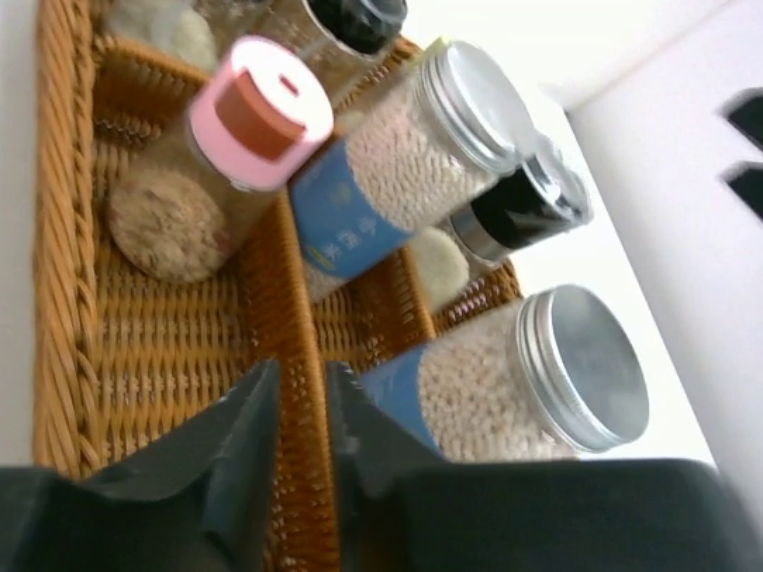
Q: Not the length, the width: how wide is the pink-capped bottle at (189, 202) in inches? No need to be exact.
A: Roughly 2 inches.
Q: So how long's the pink-capped bottle at (189, 202) in inches? No need to be exact.
A: Roughly 5 inches.
